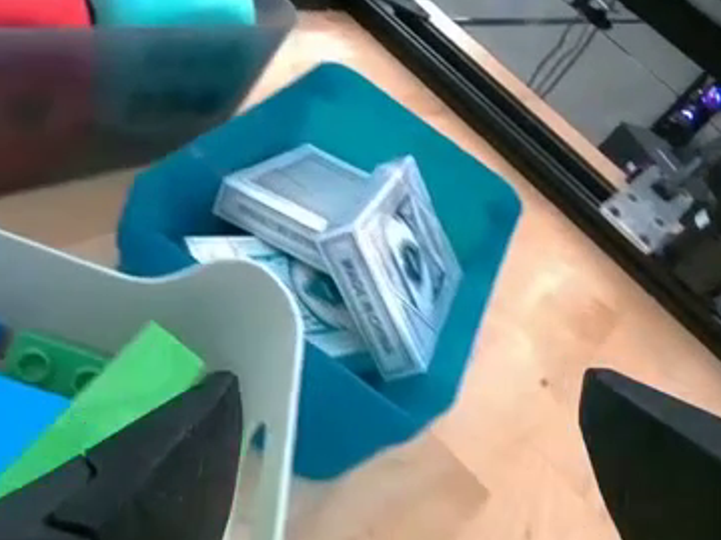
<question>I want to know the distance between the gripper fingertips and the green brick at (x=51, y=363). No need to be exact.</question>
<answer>Estimated at 5in.</answer>
